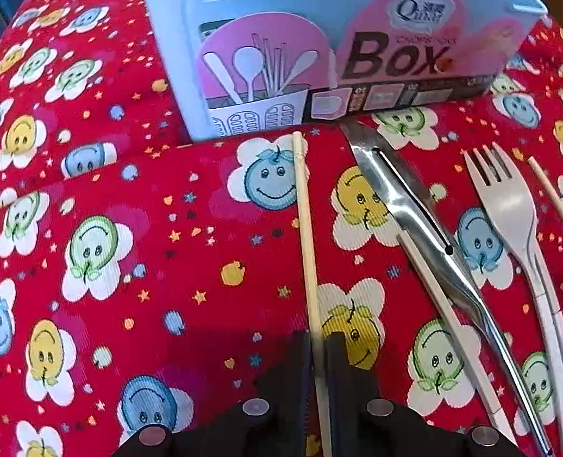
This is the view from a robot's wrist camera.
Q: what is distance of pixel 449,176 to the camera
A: That's 5.7 inches.
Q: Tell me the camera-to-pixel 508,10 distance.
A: Somewhere near 4.1 inches.
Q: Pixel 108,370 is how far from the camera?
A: 4.6 inches from the camera.
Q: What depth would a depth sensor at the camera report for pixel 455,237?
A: Roughly 5.3 inches.
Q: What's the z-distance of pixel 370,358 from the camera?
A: I'd estimate 4.7 inches.
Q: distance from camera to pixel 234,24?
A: Approximately 3.8 inches.
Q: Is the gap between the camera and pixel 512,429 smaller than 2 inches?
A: no
